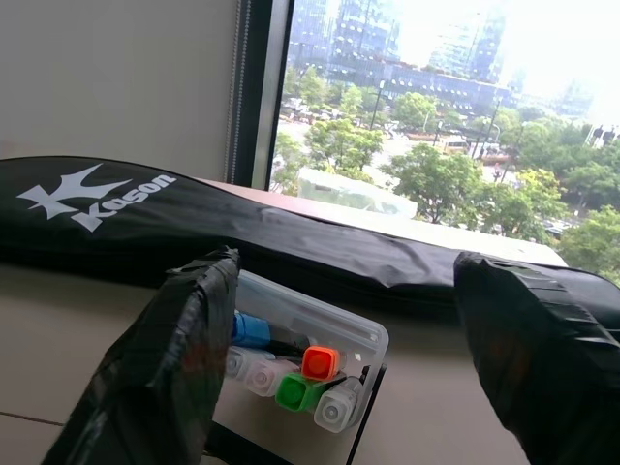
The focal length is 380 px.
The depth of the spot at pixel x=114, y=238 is 29 centimetres.
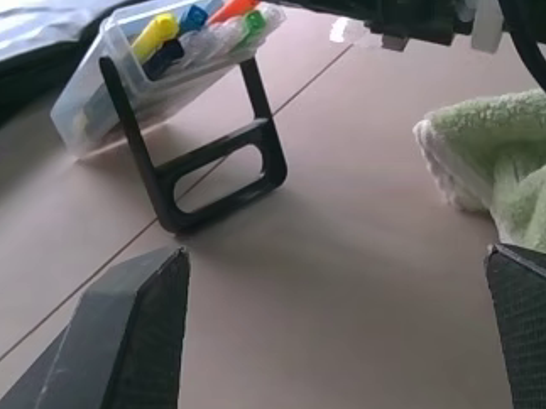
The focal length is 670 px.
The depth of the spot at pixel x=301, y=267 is 31 centimetres.
